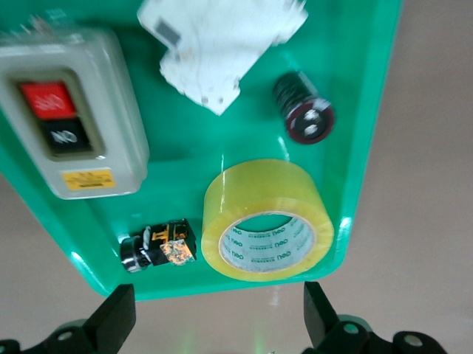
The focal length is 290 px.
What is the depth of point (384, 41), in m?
0.163
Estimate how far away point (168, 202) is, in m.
0.266
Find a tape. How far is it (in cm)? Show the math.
Position in the image: (255, 188)
Opposite edges: (203, 220), (329, 220)
Apparent size = 329 - 203 = 126 px
True size: about 10.1 cm
Distance from the camera = focal length * true size / apparent size = 290 * 10.1 / 126 = 23.2 cm
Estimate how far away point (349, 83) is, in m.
0.189
